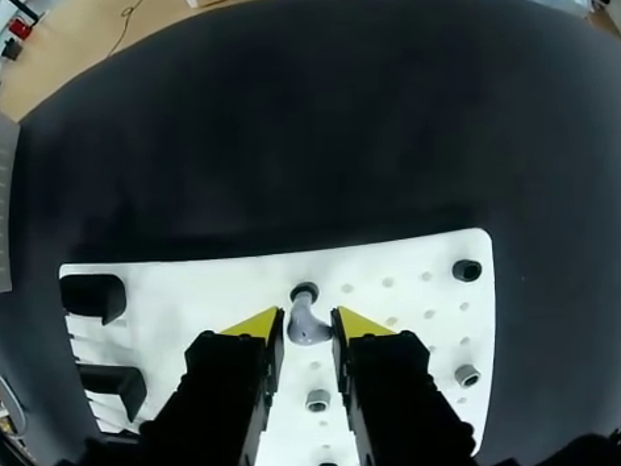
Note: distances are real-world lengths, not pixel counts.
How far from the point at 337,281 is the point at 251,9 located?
0.198 m

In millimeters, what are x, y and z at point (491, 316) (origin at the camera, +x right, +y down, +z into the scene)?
(96, 47, 122)

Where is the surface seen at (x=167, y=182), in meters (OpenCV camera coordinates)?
(-0.088, -0.030, 0.154)

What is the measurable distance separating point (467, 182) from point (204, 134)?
156 millimetres

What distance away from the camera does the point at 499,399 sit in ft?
0.410

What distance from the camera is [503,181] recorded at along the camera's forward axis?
5.20 inches

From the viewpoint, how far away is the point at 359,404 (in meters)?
0.062

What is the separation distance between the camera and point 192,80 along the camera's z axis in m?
0.156

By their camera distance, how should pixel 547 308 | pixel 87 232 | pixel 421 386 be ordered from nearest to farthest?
pixel 421 386
pixel 547 308
pixel 87 232

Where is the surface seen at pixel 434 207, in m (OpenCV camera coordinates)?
(0.066, -0.013, 0.136)

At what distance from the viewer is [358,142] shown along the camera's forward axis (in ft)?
0.466

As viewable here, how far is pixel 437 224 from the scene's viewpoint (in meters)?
0.136

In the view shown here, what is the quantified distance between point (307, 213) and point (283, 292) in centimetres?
4.2

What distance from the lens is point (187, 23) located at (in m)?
0.161

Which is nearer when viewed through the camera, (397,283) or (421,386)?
(421,386)

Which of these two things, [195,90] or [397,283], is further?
[195,90]

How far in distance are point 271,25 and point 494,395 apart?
0.288 m

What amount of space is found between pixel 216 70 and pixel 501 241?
207mm

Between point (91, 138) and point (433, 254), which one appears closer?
point (433, 254)

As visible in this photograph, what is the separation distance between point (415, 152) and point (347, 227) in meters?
0.055

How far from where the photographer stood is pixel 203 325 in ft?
0.454

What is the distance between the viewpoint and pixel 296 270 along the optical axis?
13.5cm

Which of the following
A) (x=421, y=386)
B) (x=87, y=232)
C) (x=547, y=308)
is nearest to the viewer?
(x=421, y=386)
